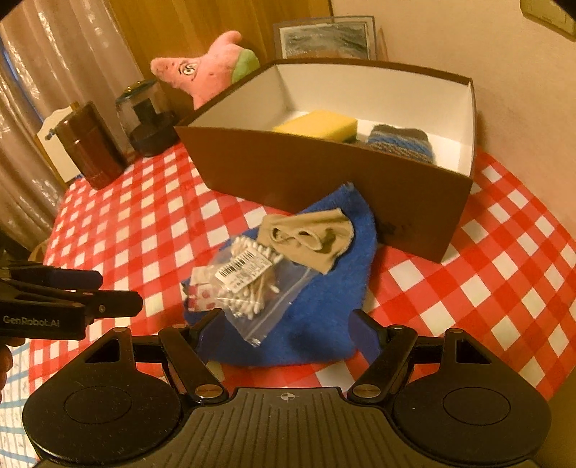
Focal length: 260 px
Quick one: depth of pixel [283, 51], in cm? Leave out the unit.
Answer:
46.3
which is nearer, pixel [277, 426] or pixel [89, 265]
Answer:
pixel [277, 426]
When you look at this picture and think about how far things are from the camera, which would you say is nearer, pixel [116, 58] or pixel [438, 75]?
Answer:
pixel [438, 75]
From the camera, how far is pixel [183, 227], in cm? Leave out the unit.
Answer:
36.4
If I drew a straight line from pixel [277, 426] to pixel [183, 227], how long would it be, in cm? Leave out the unit.
Answer:
35.5
